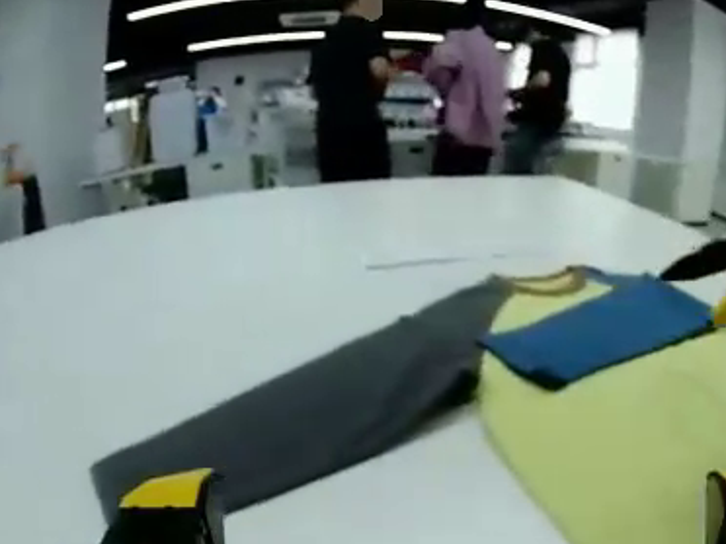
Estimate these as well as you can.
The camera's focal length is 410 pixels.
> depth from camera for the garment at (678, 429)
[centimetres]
22.4 centimetres
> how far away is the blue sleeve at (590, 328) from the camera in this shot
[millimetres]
358 millimetres
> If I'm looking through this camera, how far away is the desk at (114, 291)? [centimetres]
52.6 centimetres
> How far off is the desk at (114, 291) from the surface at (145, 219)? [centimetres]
43.8 centimetres
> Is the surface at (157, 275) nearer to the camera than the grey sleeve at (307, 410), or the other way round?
the grey sleeve at (307, 410)
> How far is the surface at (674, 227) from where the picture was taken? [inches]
28.3 inches
